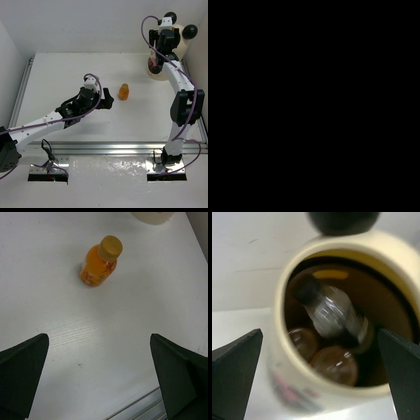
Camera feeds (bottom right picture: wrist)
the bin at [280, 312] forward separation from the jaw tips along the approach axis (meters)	0.03
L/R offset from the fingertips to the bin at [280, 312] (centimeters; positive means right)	-4
